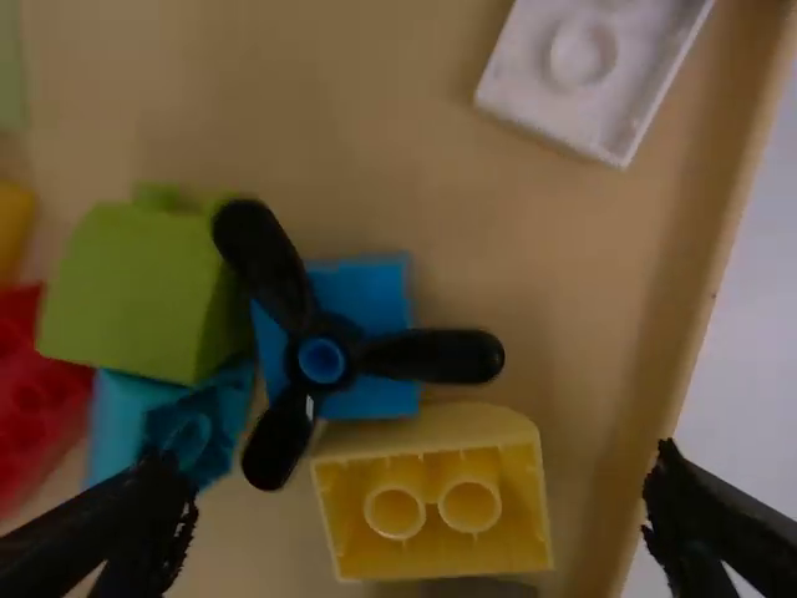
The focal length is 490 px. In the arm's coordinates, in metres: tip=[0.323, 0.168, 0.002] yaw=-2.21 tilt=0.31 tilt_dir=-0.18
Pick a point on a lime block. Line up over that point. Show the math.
Lime block: at (143, 284)
Spot straight below the gripper: (416, 462)
Gap right in the image ~ -0.051 m
Gap up in the image ~ 0.038 m
Image right, in the arm's axes = (cos(yaw), sin(yaw)) = (cos(-2.21), sin(-2.21)) = (-0.597, -0.803)
Image up, in the arm's axes = (-sin(yaw), cos(yaw)) = (0.803, -0.597)
Move = gap right * image right + gap up * image up = -0.051 * (-0.597, -0.803) + 0.038 * (0.803, -0.597) = (0.061, 0.018) m
Target = tip + move = (0.323, 0.168) + (0.061, 0.018) = (0.384, 0.186) m
Length of the move = sqrt(0.061**2 + 0.018**2) = 0.064 m
Lined up before the move (within 0.02 m)? 0.064 >= 0.02, so no
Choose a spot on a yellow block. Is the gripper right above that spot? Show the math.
Yellow block: at (433, 493)
Spot straight below the gripper: (416, 462)
Gap right in the image ~ 0.004 m
Gap up in the image ~ -0.007 m
Image right, in the arm's axes = (cos(yaw), sin(yaw)) = (cos(-2.21), sin(-2.21)) = (-0.597, -0.803)
Image up, in the arm's axes = (-sin(yaw), cos(yaw)) = (0.803, -0.597)
Move = gap right * image right + gap up * image up = 0.004 * (-0.597, -0.803) + (-0.007) * (0.803, -0.597) = (-0.008, 0.001) m
Target = tip + move = (0.323, 0.168) + (-0.008, 0.001) = (0.315, 0.169) m
Length of the move = sqrt((-0.008)**2 + 0.001**2) = 0.008 m
Lined up (within 0.02 m)? 0.008 < 0.02, so yes
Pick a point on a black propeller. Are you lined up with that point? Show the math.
Black propeller: at (326, 359)
Spot straight below the gripper: (416, 462)
Gap right in the image ~ -0.017 m
Gap up in the image ~ 0.022 m
Image right, in the arm's axes = (cos(yaw), sin(yaw)) = (cos(-2.21), sin(-2.21)) = (-0.597, -0.803)
Image up, in the arm's axes = (-sin(yaw), cos(yaw)) = (0.803, -0.597)
Move = gap right * image right + gap up * image up = -0.017 * (-0.597, -0.803) + 0.022 * (0.803, -0.597) = (0.028, 0.001) m
Target = tip + move = (0.323, 0.168) + (0.028, 0.001) = (0.351, 0.169) m
Length of the move = sqrt(0.028**2 + 0.001**2) = 0.028 m
Lined up (within 0.02 m)? 0.028 >= 0.02, so no
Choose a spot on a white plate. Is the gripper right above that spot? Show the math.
White plate: at (585, 69)
Spot straight below the gripper: (416, 462)
Gap right in the image ~ 0.032 m
Gap up in the image ~ 0.077 m
Image right, in the arm's axes = (cos(yaw), sin(yaw)) = (cos(-2.21), sin(-2.21)) = (-0.597, -0.803)
Image up, in the arm's axes = (-sin(yaw), cos(yaw)) = (0.803, -0.597)
Move = gap right * image right + gap up * image up = 0.032 * (-0.597, -0.803) + 0.077 * (0.803, -0.597) = (0.043, -0.072) m
Target = tip + move = (0.323, 0.168) + (0.043, -0.072) = (0.366, 0.096) m
Length of the move = sqrt(0.043**2 + (-0.072)**2) = 0.084 m
Lined up (within 0.02 m)? 0.084 >= 0.02, so no
